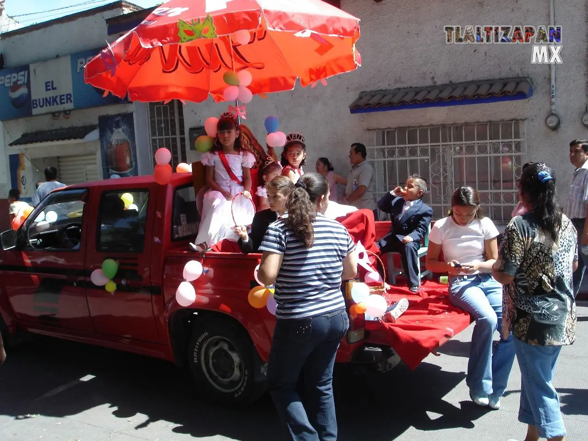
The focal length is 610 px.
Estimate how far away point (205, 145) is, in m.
5.473
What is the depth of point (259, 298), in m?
3.898
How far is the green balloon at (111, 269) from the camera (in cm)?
480.1
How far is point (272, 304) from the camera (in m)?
3.885
